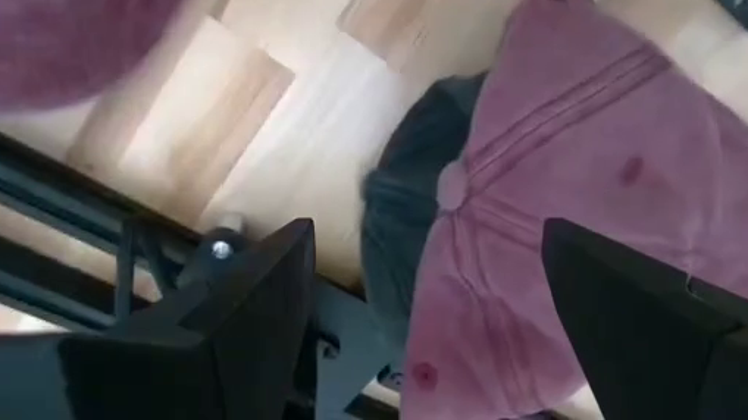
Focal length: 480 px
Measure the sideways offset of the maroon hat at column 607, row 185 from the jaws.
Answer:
My estimate is 60mm to the right.
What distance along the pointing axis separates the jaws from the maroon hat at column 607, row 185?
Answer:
The maroon hat at column 607, row 185: 46mm.
